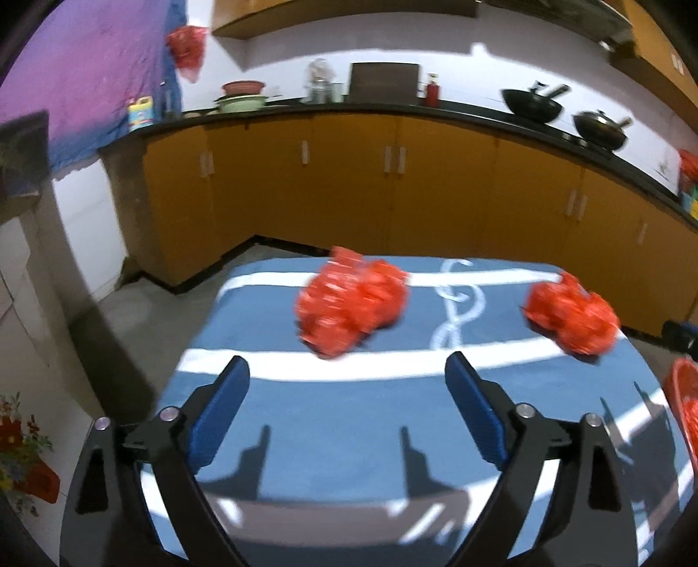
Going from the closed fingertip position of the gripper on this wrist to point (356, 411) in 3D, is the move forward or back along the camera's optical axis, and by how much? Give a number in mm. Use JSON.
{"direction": "forward", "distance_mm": 56}

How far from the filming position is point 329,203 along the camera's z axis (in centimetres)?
118.5

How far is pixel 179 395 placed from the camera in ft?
0.595

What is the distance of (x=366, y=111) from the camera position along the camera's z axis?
904 millimetres

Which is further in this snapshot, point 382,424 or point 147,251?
point 147,251

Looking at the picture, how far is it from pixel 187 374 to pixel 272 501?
0.136 metres

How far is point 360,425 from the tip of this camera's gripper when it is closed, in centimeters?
8.2

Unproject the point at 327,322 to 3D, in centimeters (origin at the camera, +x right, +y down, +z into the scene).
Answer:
(-1.7, 3.1, 21.1)

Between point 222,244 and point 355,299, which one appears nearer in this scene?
point 355,299

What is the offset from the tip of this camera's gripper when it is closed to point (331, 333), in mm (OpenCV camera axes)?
(-14, 5, 83)

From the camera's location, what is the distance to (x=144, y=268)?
114.0 centimetres

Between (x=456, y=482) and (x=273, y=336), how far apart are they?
20.3 centimetres

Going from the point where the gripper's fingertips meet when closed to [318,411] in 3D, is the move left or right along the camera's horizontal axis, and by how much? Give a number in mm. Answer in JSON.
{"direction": "left", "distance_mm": 23}

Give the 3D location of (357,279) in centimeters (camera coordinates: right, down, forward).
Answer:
(0.7, -0.3, 22.1)

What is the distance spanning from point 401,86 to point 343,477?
5.392ft

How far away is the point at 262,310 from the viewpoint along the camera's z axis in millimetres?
279

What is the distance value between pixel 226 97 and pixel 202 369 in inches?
70.88

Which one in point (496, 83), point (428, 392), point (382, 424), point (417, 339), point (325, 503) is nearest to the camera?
point (325, 503)

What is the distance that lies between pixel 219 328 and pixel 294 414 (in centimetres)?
12.8

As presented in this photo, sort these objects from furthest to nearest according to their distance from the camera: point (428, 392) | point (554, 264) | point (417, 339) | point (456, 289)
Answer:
point (554, 264) → point (456, 289) → point (417, 339) → point (428, 392)

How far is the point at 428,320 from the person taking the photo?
10.81 inches

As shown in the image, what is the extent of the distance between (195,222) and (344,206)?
688 millimetres

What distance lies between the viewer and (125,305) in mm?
1034

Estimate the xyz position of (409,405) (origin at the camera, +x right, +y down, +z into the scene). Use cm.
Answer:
(4.7, 9.5, 19.0)

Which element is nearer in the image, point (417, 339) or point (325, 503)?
point (325, 503)

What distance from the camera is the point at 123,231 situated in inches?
41.91

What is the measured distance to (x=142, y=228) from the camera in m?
0.945
